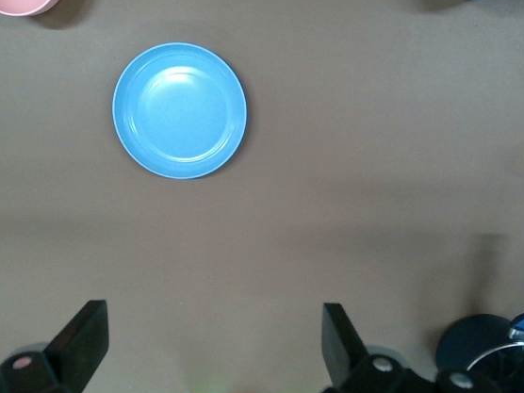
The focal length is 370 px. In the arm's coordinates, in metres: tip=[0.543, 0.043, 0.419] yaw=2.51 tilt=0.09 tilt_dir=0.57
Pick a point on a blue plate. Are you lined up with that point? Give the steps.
Blue plate: at (178, 101)
Spot straight below the gripper: (241, 163)
Offset right in the image: about -0.095 m
Offset up in the image: about 0.096 m
Image right, in the arm's axes = (cos(yaw), sin(yaw)) = (cos(2.51), sin(2.51)) = (-0.807, 0.590)
Image up, in the arm's axes = (-sin(yaw), cos(yaw)) = (-0.590, -0.807)
Move = offset right * image right + offset up * image up = -0.095 * (-0.807, 0.590) + 0.096 * (-0.590, -0.807) = (0.020, -0.134) m
Goal = tip + move = (0.543, 0.043) + (0.020, -0.134) = (0.563, -0.091) m
Length of the move = sqrt(0.020^2 + (-0.134)^2) = 0.135 m
Lined up (within 0.02 m)? 0.135 >= 0.02, so no
